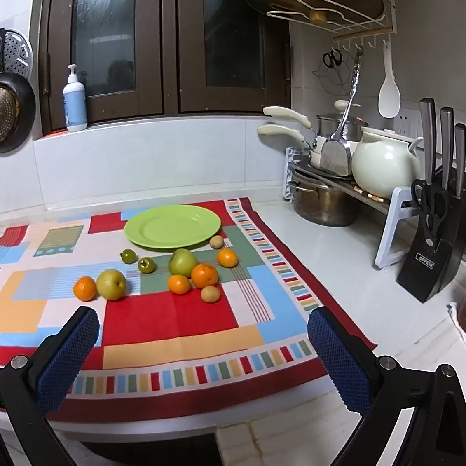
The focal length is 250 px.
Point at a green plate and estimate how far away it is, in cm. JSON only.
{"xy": [169, 226], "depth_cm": 59.7}
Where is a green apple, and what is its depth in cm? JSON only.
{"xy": [111, 284], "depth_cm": 35.7}
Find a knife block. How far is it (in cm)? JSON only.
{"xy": [418, 275], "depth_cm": 32.6}
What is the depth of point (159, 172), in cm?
66.6
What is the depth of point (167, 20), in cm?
52.7
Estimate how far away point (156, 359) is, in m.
0.279
